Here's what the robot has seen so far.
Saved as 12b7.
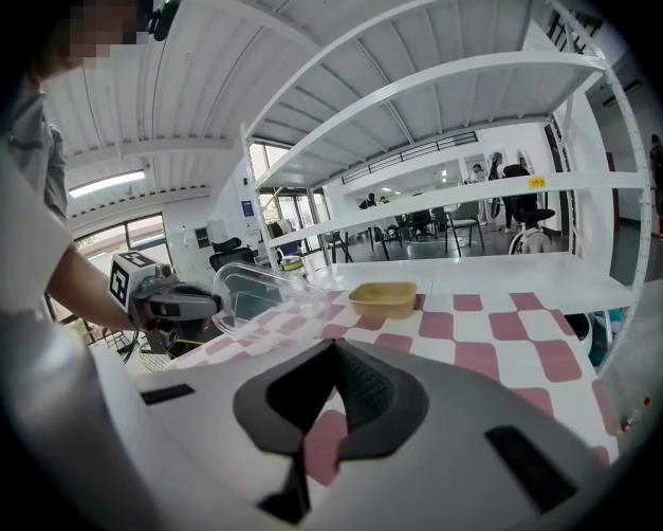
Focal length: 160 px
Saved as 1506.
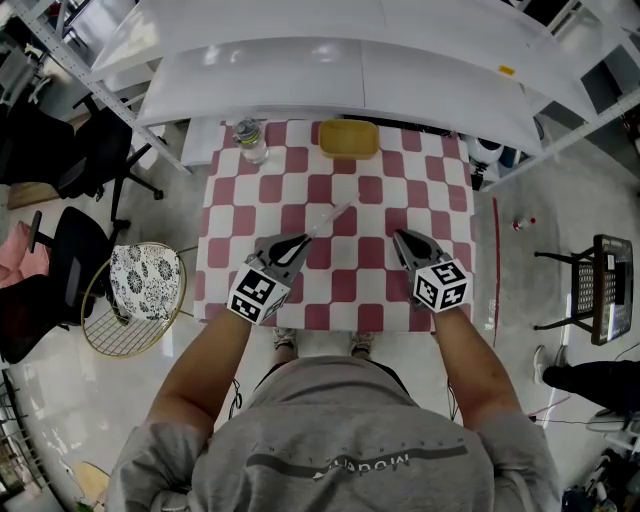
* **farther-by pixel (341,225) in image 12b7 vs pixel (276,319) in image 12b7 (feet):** 1.5
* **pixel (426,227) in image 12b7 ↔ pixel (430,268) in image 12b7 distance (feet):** 12.8
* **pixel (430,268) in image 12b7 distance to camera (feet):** 2.8
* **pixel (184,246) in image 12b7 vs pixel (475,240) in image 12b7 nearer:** pixel (475,240) in image 12b7
